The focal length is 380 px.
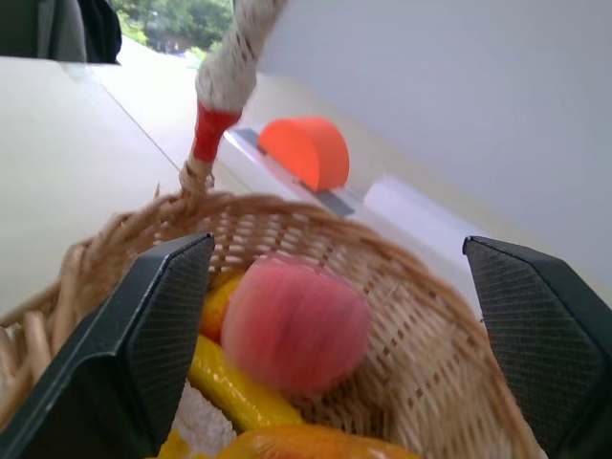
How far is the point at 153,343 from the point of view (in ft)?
0.21

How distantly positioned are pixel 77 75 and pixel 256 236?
0.49 m

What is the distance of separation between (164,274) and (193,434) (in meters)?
0.12

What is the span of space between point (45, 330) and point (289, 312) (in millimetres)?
93

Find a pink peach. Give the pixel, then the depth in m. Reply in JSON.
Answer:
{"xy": [297, 325], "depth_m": 0.173}

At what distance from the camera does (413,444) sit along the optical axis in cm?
18.9

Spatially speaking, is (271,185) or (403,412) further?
(271,185)

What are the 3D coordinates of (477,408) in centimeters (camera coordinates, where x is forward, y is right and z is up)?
(17.2, 8.1, -8.3)

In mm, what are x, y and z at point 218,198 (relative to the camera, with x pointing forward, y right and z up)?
(207, -45, 17)

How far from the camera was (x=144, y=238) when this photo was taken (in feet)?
0.59

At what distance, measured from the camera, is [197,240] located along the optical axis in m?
0.09

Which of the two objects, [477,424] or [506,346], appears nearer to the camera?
[506,346]

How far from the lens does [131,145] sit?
0.43m

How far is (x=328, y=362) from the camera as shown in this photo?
17.9 cm

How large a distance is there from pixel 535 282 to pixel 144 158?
16.58 inches

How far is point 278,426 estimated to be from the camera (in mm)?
154

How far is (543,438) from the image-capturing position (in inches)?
2.77

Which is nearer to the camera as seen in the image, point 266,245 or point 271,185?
point 266,245
